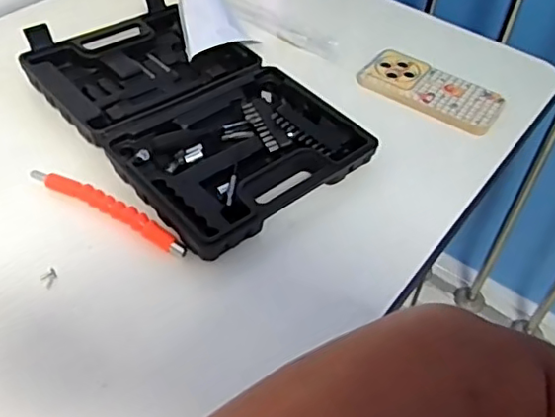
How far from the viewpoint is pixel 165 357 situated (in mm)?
446

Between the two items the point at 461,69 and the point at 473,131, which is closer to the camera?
the point at 473,131

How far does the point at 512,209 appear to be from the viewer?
1105mm

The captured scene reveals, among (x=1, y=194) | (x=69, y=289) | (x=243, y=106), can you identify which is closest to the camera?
(x=69, y=289)

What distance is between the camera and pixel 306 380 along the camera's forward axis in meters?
0.203

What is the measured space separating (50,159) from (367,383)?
440 mm

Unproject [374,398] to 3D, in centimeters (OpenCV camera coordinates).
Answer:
(3.2, 6.3, 20.4)

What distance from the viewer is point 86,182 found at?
0.547 meters

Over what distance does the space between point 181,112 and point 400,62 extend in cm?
27.9

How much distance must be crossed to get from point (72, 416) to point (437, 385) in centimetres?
29.0

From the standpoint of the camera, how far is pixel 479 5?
0.892 metres

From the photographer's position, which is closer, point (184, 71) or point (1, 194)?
point (1, 194)

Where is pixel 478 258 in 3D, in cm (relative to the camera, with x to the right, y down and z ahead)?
(41.9, 10.2, 124.8)

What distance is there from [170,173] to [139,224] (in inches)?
2.53

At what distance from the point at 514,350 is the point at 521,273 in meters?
1.032

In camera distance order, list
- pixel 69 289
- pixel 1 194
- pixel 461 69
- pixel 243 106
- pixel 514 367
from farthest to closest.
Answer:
1. pixel 461 69
2. pixel 243 106
3. pixel 1 194
4. pixel 69 289
5. pixel 514 367

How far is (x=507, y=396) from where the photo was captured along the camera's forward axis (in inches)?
9.00

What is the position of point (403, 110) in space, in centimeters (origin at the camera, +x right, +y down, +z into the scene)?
(13.9, -10.9, 64.8)

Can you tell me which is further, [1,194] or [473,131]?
[473,131]

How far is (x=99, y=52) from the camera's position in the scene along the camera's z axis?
2.151ft

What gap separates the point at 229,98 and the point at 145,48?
14.8 centimetres

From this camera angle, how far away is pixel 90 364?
0.441 m

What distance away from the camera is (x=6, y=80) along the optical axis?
2.155 ft
